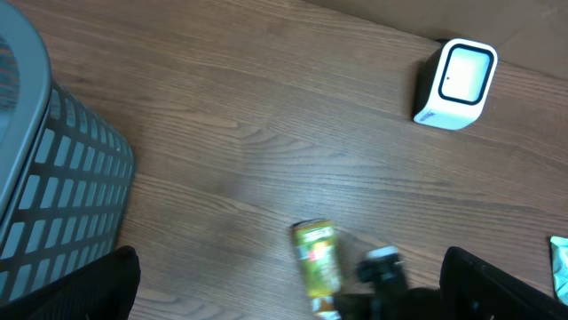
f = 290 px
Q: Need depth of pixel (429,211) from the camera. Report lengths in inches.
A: 19.0 inches
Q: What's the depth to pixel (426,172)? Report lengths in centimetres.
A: 49.1 centimetres
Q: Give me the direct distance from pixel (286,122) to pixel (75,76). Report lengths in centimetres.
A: 35.3 centimetres
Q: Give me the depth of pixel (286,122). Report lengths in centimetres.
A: 48.4 centimetres
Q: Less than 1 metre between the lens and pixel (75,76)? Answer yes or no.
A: yes
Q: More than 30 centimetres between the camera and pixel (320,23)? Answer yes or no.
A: yes
